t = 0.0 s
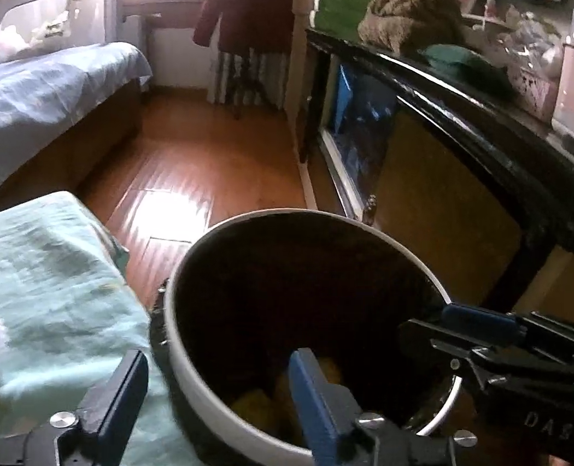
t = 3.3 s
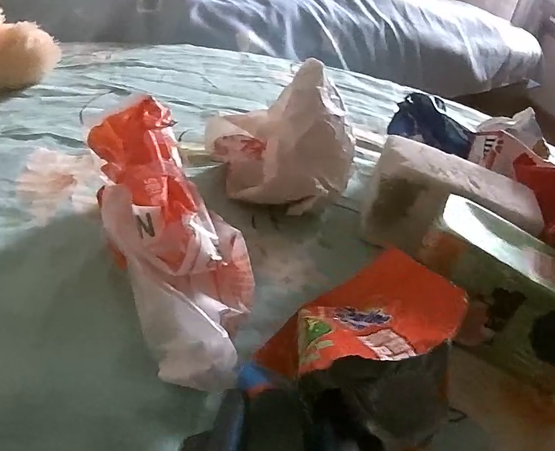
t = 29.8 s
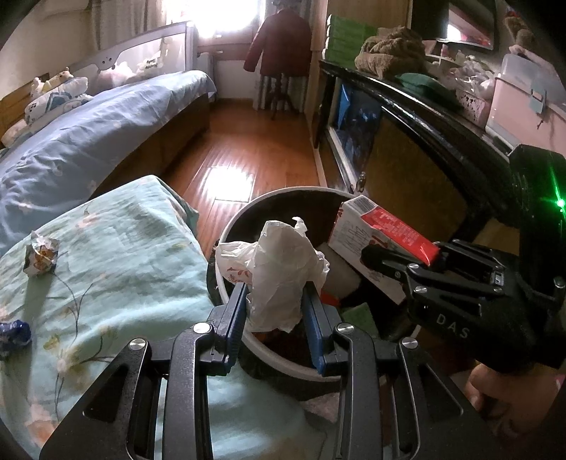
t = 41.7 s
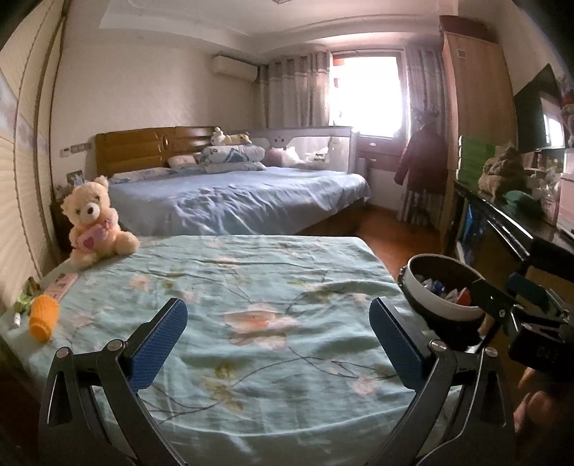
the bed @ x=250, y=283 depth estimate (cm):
39
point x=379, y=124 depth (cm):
234
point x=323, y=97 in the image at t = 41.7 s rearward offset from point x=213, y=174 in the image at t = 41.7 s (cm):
66
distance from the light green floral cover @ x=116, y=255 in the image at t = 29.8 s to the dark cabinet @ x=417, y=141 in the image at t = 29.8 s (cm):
45
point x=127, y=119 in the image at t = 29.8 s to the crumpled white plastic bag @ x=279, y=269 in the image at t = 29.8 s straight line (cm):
87
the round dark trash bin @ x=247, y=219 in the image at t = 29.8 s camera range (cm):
22
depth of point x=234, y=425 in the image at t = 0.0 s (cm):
13
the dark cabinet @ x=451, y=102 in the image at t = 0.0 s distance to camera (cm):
33
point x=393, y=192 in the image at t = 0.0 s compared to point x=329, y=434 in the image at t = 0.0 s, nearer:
point x=329, y=434 in the image at t = 0.0 s
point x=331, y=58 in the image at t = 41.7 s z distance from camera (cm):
224
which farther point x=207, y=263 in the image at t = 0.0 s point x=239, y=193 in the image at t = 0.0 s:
point x=239, y=193 in the image at t = 0.0 s
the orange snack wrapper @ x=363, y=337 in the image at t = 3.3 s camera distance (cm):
10
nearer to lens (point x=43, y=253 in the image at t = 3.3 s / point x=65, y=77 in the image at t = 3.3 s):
point x=43, y=253 in the image at t = 3.3 s
